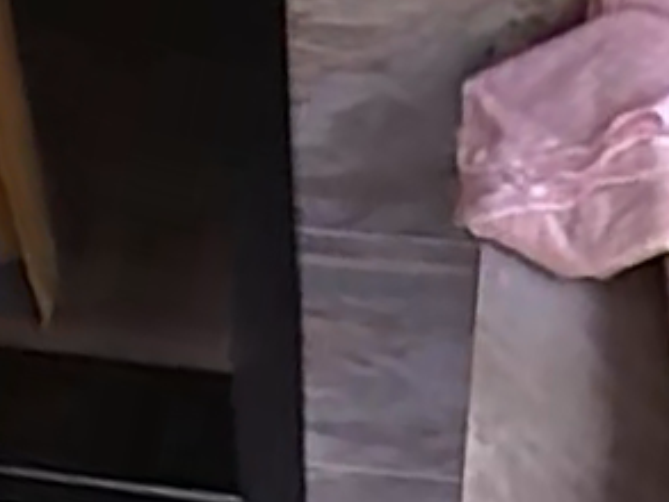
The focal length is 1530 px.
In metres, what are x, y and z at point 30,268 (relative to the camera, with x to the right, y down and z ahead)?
(-0.350, 0.020, 1.758)

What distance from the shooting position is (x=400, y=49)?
111.4 centimetres

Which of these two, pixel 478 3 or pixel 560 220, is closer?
pixel 560 220

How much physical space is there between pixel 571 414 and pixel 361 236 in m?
0.431

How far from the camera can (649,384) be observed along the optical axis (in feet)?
2.789

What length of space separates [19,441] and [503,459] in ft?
3.606

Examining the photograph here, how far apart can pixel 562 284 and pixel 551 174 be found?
0.074 metres

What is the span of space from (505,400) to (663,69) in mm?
250

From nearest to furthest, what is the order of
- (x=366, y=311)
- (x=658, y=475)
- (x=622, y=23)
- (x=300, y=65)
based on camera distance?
(x=658, y=475), (x=622, y=23), (x=300, y=65), (x=366, y=311)

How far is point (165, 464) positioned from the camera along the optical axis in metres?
1.780

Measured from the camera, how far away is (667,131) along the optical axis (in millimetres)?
927

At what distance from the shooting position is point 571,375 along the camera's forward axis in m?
0.874

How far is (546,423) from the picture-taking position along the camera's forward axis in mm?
852

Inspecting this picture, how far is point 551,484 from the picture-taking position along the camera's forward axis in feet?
2.685

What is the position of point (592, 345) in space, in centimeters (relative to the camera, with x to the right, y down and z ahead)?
(14.6, 5.4, 88.2)

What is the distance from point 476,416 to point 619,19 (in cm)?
32.1

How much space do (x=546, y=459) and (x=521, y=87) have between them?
288 mm

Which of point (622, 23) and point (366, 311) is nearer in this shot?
point (622, 23)

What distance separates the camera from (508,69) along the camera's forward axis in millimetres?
1023

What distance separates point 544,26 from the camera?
3.602ft

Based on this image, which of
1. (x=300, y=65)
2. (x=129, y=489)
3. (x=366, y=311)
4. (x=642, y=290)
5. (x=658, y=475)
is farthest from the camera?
(x=129, y=489)

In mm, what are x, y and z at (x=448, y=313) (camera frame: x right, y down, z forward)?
(95, 52, 1290)

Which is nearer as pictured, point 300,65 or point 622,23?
point 622,23
